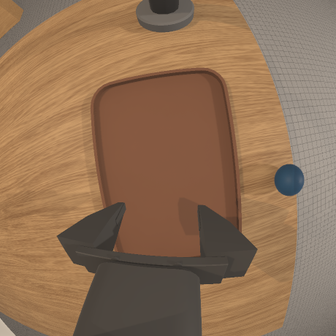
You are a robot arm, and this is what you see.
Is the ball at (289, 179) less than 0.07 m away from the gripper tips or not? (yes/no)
No.

